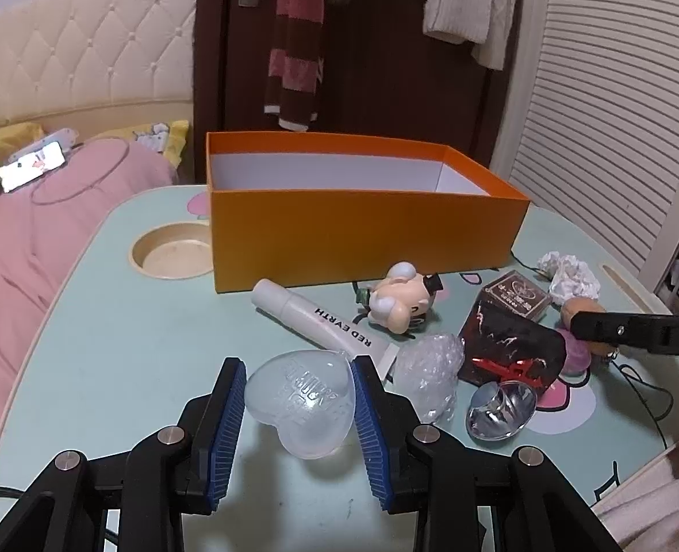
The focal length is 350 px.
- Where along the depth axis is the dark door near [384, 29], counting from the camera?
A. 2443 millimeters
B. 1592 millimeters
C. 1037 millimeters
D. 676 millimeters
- D.
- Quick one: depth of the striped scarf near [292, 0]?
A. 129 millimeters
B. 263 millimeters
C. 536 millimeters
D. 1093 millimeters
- C.
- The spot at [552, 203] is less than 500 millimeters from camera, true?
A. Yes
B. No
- B.
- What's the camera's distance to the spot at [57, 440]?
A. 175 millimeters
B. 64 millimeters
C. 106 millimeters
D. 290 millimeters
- C.
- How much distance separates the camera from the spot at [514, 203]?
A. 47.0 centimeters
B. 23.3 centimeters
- B.
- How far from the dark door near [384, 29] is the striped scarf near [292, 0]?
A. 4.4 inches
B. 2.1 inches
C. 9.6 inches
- C.
